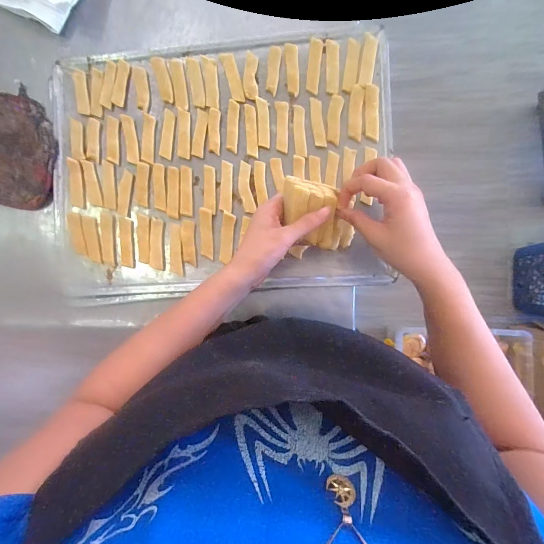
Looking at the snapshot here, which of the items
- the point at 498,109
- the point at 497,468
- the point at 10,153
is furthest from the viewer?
the point at 498,109

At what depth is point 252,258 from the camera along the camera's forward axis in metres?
0.316

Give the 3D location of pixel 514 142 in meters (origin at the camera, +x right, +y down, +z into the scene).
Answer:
(0.869, -0.464, 1.141)

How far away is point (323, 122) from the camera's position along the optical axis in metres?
0.409

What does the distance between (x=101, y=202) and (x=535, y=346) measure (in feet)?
4.019

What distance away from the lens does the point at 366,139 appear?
1.317ft

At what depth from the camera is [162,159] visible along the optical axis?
0.432 meters

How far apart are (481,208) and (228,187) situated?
1186mm

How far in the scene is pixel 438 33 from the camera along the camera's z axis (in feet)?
3.752

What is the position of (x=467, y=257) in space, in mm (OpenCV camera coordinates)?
(775, -57, 1263)

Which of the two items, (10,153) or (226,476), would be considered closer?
(226,476)

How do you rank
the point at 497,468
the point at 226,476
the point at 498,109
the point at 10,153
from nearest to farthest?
the point at 226,476 → the point at 497,468 → the point at 10,153 → the point at 498,109

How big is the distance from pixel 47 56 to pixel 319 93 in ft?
1.275

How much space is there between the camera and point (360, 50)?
401mm

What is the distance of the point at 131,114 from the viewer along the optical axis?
434 mm

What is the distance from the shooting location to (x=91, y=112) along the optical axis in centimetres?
43.8

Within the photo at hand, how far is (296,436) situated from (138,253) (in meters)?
0.343

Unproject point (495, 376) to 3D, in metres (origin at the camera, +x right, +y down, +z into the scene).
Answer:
(0.207, 0.096, 0.294)

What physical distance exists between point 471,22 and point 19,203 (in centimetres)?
151.7

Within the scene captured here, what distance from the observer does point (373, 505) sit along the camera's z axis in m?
0.143

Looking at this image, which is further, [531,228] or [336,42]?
[531,228]

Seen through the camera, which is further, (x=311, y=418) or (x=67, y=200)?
(x=67, y=200)

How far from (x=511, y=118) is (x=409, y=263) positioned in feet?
3.987
